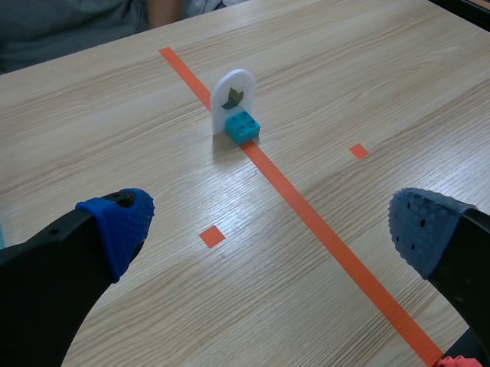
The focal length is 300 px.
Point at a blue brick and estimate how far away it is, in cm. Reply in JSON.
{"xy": [242, 128], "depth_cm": 36.2}
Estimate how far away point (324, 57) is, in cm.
46.4
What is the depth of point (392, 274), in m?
0.295
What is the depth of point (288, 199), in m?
0.335
